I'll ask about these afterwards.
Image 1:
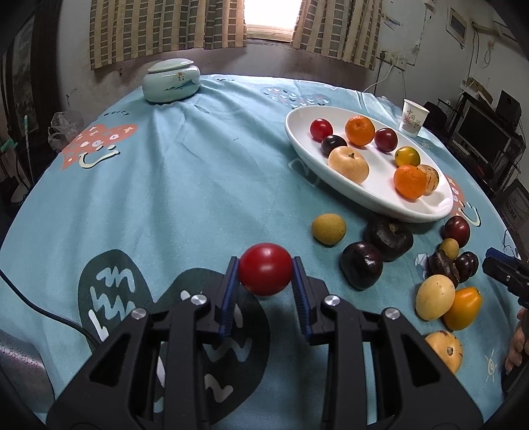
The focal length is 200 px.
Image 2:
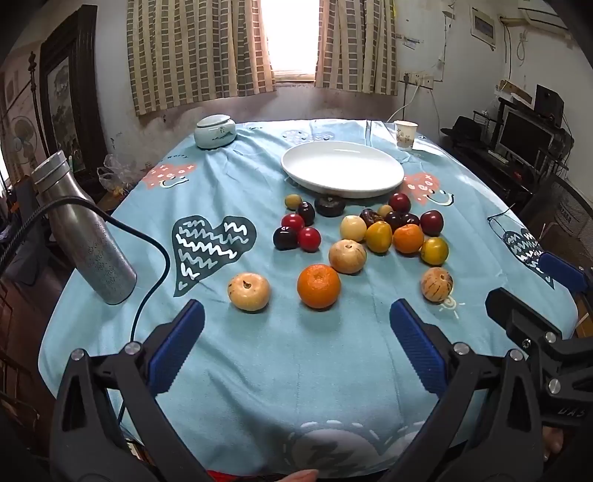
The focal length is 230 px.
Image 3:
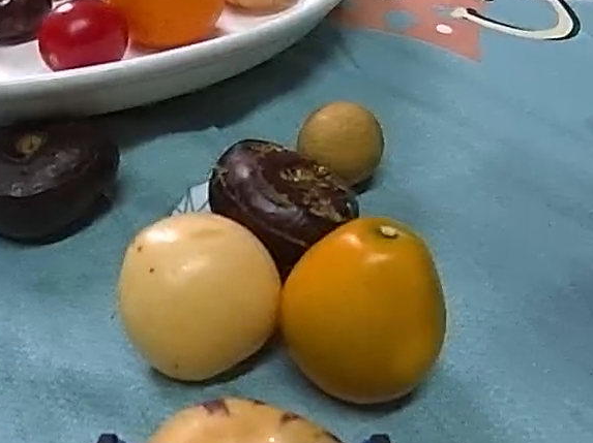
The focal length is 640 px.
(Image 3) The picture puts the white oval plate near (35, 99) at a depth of 0.178 meters.
